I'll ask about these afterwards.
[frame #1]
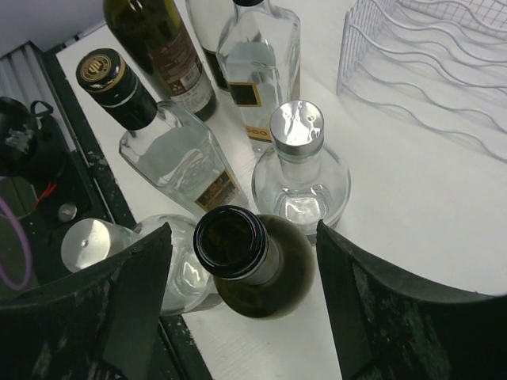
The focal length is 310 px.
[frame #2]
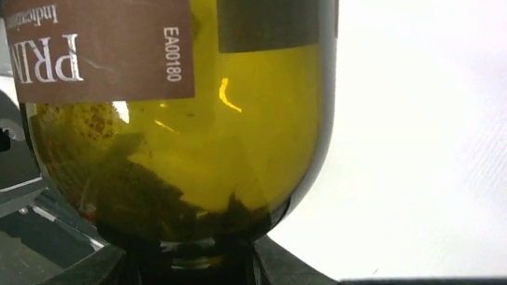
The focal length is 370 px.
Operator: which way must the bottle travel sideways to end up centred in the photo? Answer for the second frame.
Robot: right
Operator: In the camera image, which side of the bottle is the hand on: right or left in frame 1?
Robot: right
